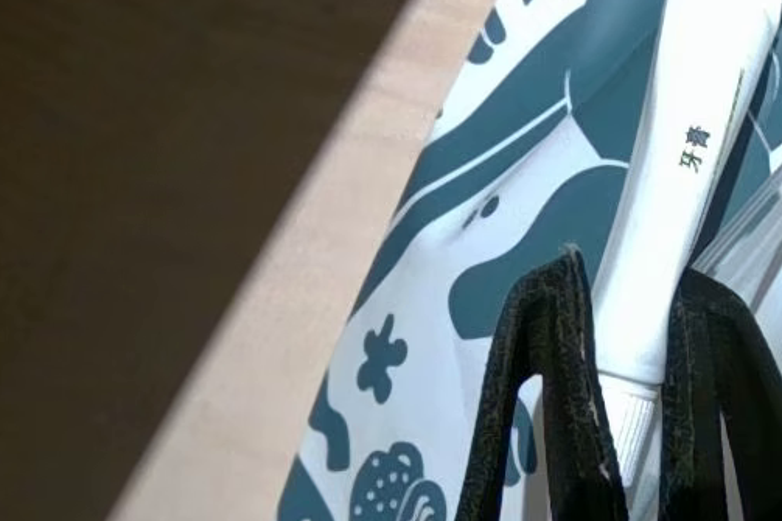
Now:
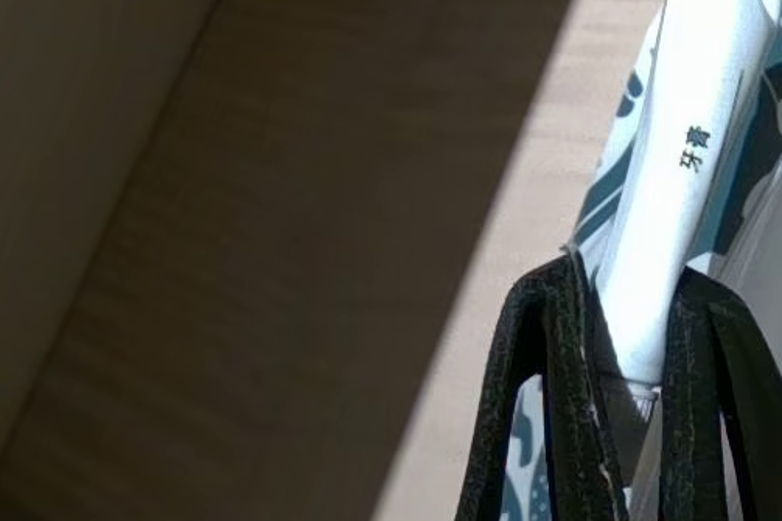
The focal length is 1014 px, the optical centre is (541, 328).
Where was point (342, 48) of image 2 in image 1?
out of view
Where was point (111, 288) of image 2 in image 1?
out of view
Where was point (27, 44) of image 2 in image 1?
out of view
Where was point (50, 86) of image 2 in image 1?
out of view
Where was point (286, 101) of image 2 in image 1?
out of view
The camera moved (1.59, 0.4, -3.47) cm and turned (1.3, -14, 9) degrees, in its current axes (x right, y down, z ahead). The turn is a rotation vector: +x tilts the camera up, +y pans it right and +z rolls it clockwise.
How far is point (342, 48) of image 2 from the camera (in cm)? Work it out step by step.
Match in image 1: out of view, so can't triangulate
Depth ≈ 36.2 cm
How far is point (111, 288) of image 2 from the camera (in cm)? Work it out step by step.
Match in image 1: out of view, so can't triangulate
Depth ≈ 35.8 cm
